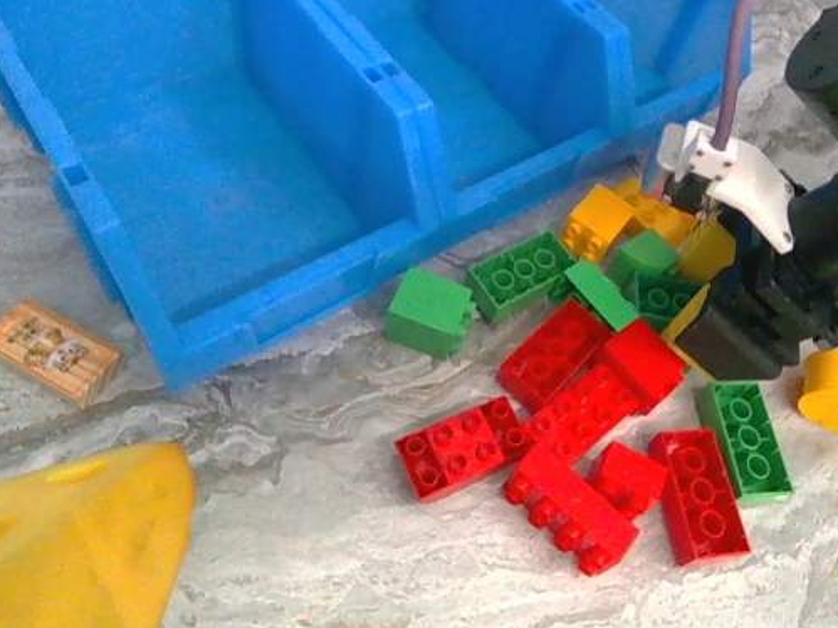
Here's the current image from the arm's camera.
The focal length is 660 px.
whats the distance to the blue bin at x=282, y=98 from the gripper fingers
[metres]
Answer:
0.396m
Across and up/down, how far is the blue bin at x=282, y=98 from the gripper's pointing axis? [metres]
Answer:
left: 0.156m; down: 0.038m
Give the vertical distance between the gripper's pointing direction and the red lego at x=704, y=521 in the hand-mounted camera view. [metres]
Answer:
down: 0.208m
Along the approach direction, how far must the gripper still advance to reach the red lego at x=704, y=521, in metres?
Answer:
0.171m
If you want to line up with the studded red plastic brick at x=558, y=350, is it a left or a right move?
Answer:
right
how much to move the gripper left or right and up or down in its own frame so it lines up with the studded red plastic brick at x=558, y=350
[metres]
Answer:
right: 0.024m; down: 0.152m
